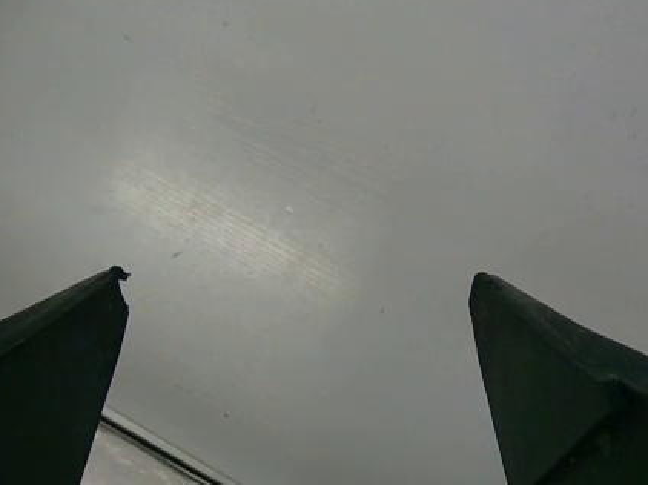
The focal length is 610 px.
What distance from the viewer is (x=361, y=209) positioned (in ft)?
1.344

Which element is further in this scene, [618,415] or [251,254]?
[251,254]

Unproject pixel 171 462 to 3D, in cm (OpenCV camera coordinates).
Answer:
(-9.7, 13.9, 38.7)

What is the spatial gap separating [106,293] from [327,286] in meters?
0.269

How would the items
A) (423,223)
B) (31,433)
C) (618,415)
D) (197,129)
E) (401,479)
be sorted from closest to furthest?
(618,415) < (31,433) < (401,479) < (423,223) < (197,129)

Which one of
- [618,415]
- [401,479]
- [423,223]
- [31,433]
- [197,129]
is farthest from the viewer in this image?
[197,129]

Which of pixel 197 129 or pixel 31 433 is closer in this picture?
pixel 31 433

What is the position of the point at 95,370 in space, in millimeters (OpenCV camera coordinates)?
(-50, 28, 132)

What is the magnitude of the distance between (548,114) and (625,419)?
0.369 metres

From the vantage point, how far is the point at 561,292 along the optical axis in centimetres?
38.5

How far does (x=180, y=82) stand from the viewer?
44.3cm

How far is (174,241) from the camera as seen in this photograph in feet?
1.372

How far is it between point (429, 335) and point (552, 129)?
163 mm

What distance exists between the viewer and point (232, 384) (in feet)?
1.295

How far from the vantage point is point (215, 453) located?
0.387 m

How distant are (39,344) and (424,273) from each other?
313 mm

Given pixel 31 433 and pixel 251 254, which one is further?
pixel 251 254

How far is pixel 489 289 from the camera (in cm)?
13.7

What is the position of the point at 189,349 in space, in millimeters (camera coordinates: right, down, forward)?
(-89, 70, 402)

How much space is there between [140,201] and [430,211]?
0.667 feet

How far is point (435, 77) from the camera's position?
42.3 cm

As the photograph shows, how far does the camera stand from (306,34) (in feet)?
1.446

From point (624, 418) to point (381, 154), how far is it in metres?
0.349
